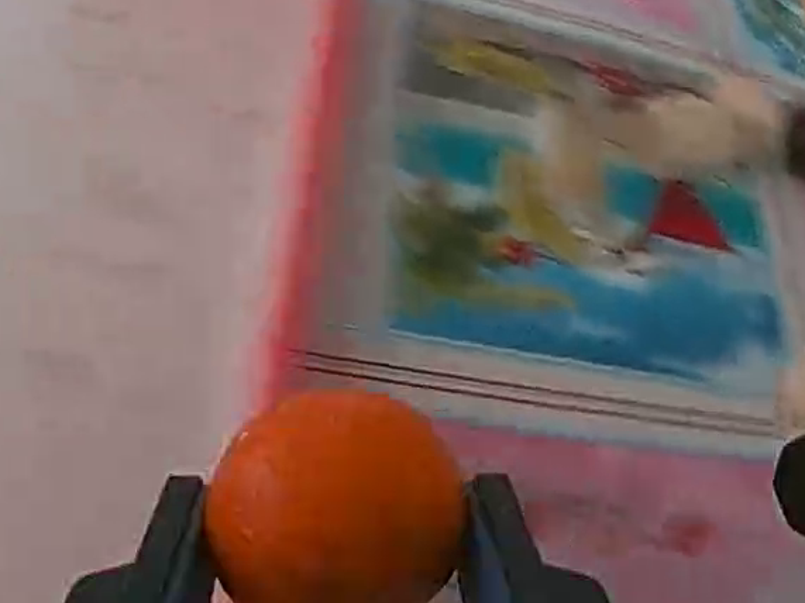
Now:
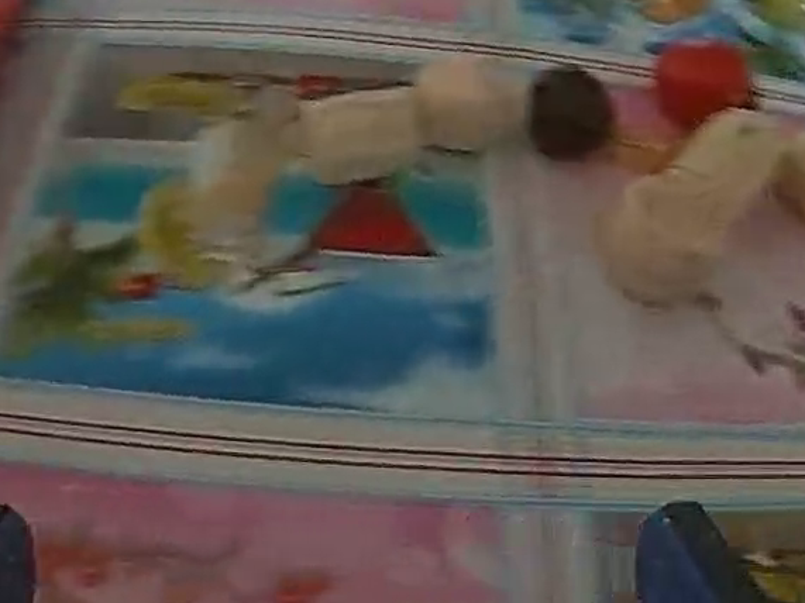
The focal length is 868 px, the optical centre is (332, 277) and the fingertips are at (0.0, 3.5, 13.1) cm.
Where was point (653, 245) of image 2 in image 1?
out of view
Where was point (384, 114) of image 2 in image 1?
[713, 125]
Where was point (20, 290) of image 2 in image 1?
[400, 245]
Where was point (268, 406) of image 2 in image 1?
[640, 373]
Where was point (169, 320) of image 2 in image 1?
[549, 289]
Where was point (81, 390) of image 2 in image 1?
[488, 350]
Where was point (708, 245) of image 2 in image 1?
out of view
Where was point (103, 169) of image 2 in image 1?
[447, 129]
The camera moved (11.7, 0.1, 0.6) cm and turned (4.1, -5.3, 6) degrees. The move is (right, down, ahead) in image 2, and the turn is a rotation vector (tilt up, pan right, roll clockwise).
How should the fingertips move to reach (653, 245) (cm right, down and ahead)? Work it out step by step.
Same point in image 1: out of view, so can't triangulate
Depth by eye: about 20.5 cm
Right of the camera: about 8.0 cm
Down from the camera: about -0.8 cm
From the fingertips = (right, down, depth) - fingertips = (8.0, -0.8, 20.5) - (0.0, 3.5, 13.1) = (8.0, -4.3, 7.4) cm
Between the fingers? no
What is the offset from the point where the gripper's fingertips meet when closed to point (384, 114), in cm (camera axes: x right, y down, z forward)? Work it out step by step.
Same point in image 1: (713, 125)
Lens distortion: too large to triangulate
Depth by eye: about 22.7 cm
Right of the camera = (x - centre x) * depth / focal length = (384 - 332) * 22.7 / 868 = 1.4 cm
Down from the camera = (y - centre y) * depth / focal length = (114 - 277) * 22.7 / 868 = -4.3 cm
From the fingertips = (right, down, depth) - fingertips = (1.4, -4.3, 22.7) - (0.0, 3.5, 13.1) = (1.4, -7.8, 9.6) cm
Between the fingers? no
